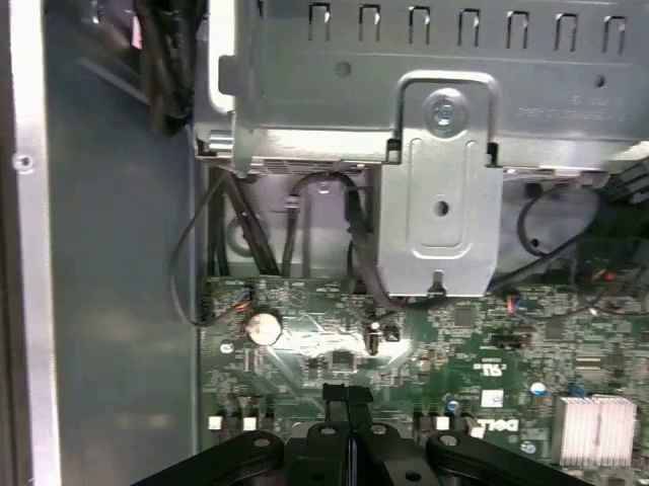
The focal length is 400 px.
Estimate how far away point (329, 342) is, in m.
0.252
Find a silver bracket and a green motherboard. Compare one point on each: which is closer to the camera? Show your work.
Silver bracket: at (442, 194), depth ≈ 16.0 cm
Green motherboard: at (467, 358), depth ≈ 25.5 cm
Compare the depths: 16.0 < 25.5
Answer: silver bracket
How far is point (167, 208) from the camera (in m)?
0.196
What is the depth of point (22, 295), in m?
0.103
